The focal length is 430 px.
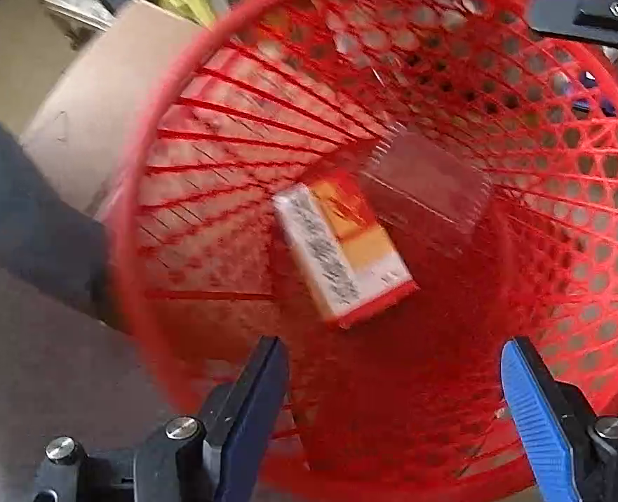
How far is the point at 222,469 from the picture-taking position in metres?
0.073

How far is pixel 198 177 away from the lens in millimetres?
212

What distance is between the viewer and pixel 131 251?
16.4 cm

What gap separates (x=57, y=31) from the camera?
36.67 inches

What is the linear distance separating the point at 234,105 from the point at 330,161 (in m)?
0.068

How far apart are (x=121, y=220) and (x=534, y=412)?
0.525 feet

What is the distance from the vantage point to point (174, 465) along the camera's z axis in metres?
0.069

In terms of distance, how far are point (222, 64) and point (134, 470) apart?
7.08 inches

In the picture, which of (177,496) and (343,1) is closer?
(177,496)

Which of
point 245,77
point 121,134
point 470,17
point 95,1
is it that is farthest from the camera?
point 95,1

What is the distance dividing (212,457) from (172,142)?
0.159 metres

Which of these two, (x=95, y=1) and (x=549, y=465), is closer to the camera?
(x=549, y=465)

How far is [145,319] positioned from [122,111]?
21.8 cm

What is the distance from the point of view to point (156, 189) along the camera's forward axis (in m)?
0.190

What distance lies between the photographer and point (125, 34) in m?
0.325

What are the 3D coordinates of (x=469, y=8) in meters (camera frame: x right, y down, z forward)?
(0.071, -0.114, 0.168)

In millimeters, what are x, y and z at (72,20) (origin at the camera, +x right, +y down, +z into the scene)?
(-601, -529, 818)

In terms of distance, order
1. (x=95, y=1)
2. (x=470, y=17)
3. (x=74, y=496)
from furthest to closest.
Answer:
(x=95, y=1)
(x=470, y=17)
(x=74, y=496)

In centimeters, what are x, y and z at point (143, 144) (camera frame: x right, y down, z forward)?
(-7.2, -4.4, 17.1)

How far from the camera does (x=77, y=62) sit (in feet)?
1.066

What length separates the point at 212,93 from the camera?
19.9 centimetres

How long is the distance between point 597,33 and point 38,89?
3.895 ft

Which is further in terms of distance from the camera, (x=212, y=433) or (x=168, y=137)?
(x=168, y=137)
